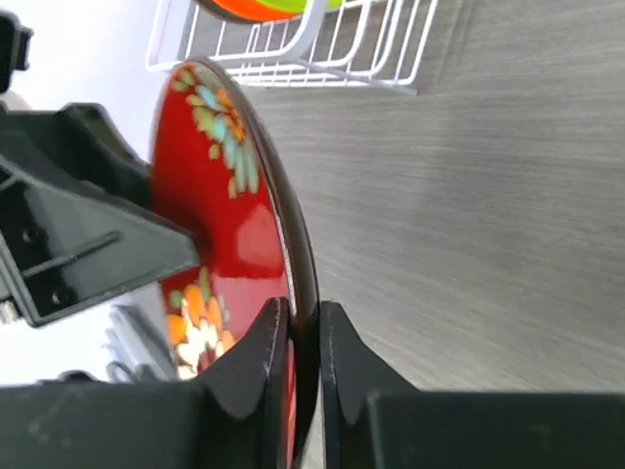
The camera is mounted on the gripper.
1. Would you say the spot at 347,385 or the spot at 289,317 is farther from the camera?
the spot at 289,317
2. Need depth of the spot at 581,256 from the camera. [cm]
approximately 23.3 cm
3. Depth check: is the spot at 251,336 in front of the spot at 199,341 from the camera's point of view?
yep
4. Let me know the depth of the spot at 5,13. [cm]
approximately 24.5 cm
